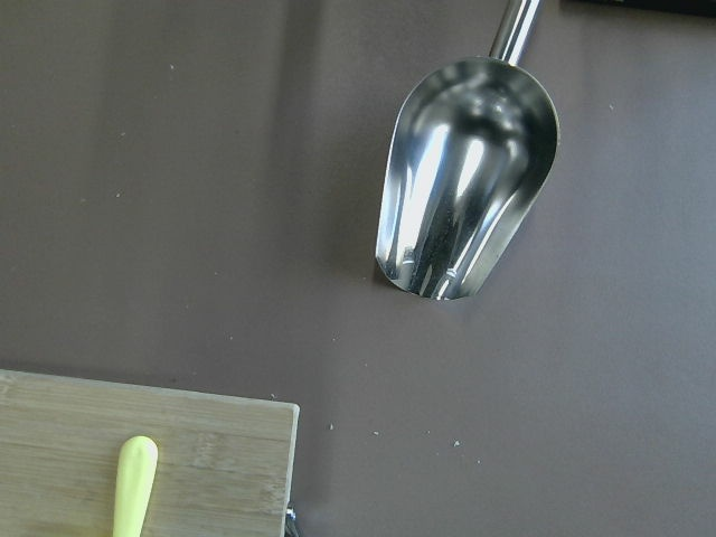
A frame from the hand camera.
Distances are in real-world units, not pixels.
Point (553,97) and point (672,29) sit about 9.6 cm from each other.
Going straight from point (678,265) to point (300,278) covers 24.7 cm.
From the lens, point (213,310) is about 34.0 cm away.
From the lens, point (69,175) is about 35.0 cm away.
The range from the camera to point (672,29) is 34.9 cm.
